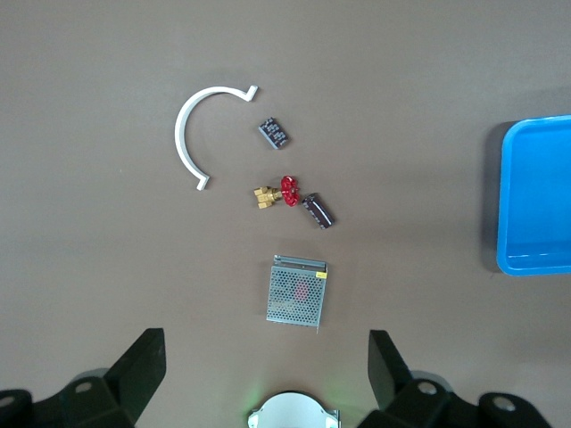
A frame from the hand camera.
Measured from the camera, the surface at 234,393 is 732 mm away.
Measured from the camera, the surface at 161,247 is 661 mm away.
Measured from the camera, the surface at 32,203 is 656 mm away.
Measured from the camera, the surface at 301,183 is 613 mm away.
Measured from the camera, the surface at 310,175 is 608 mm away.
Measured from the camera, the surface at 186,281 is 675 mm away.
